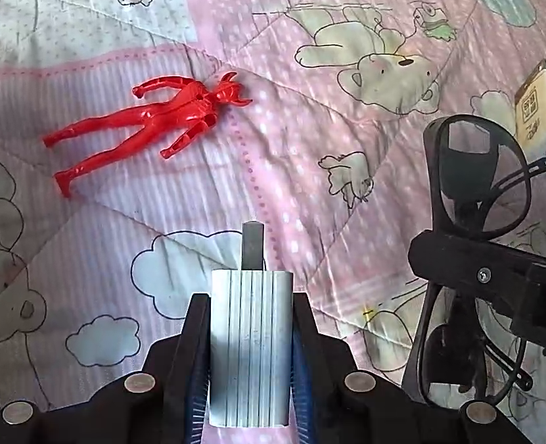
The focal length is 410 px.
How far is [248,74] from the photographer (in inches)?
9.64

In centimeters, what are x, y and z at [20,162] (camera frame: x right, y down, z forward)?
(-14.5, -3.3, 19.8)

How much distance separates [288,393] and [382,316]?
12.9cm

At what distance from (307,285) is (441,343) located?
0.259 ft

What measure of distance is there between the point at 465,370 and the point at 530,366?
0.121 m

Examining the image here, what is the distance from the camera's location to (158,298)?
19.7 cm

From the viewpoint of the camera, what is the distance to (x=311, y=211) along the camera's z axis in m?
0.226

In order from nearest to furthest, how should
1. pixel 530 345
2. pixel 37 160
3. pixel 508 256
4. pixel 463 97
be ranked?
1. pixel 508 256
2. pixel 37 160
3. pixel 530 345
4. pixel 463 97

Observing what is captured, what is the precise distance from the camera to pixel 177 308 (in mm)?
196

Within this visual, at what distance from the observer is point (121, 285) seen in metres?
0.195

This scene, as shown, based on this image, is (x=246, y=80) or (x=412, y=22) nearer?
(x=246, y=80)

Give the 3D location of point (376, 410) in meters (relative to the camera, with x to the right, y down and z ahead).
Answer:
(0.021, 0.038, 0.073)

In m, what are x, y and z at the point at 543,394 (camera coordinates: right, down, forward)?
(0.197, 0.126, 0.225)

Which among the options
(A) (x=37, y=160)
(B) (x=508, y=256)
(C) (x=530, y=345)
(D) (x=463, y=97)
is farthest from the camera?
(D) (x=463, y=97)

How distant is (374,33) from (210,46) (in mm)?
129

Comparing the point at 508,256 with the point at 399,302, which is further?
the point at 399,302

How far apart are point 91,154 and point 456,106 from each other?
25.7 centimetres

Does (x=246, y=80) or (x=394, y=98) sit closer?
(x=246, y=80)

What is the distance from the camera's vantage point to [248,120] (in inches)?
9.27

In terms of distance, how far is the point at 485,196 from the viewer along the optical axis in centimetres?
17.3

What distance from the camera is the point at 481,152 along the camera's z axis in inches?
7.29

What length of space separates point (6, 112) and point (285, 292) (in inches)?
8.26

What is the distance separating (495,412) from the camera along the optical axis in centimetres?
6.8
